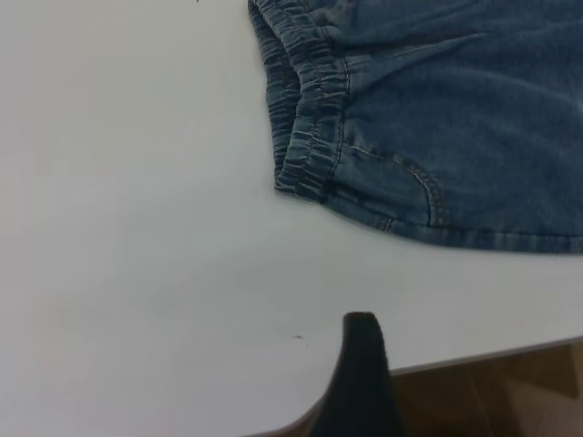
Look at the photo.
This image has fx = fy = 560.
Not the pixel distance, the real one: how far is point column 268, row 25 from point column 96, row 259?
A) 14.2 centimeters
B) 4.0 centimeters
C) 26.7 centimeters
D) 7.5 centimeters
C

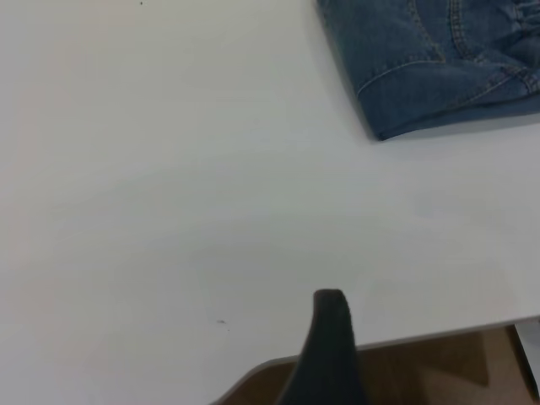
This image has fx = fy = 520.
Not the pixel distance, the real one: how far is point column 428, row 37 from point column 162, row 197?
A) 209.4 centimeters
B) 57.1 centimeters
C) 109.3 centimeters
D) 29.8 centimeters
D

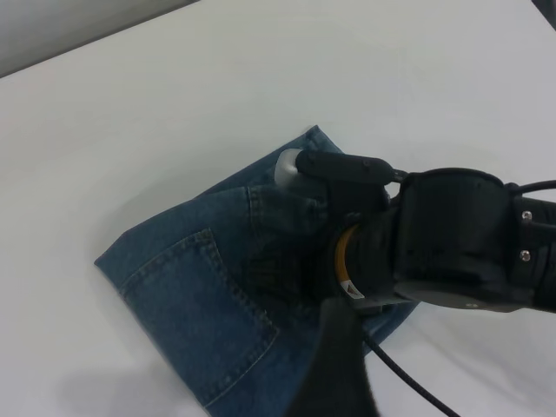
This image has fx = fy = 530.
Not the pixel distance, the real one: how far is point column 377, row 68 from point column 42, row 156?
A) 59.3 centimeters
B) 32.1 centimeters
B

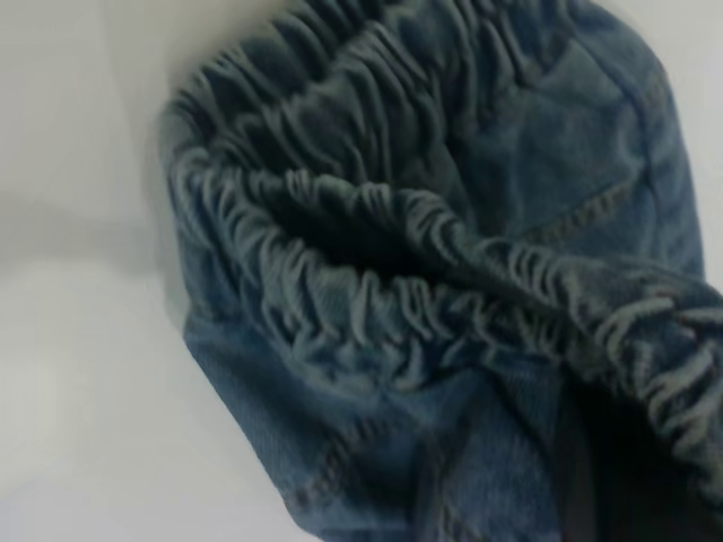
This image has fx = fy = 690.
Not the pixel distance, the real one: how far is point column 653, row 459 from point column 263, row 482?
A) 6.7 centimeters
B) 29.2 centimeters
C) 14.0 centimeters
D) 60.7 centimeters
C

